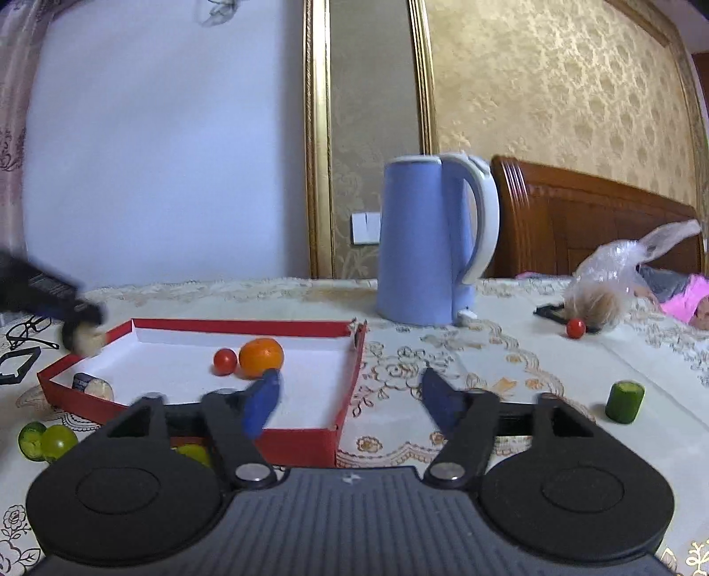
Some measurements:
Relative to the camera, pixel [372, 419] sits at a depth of 24.8 centimeters.
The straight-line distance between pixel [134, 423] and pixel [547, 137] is 144.3 centimeters.
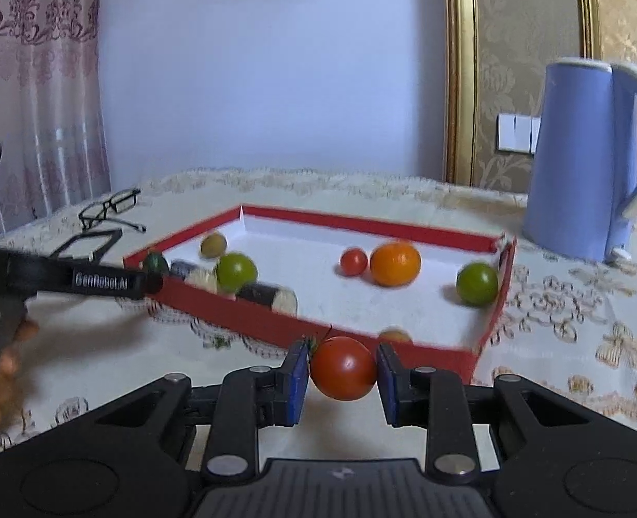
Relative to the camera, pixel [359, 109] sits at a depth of 102.2 centimeters.
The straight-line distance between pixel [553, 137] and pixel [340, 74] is 76.2 centimeters.
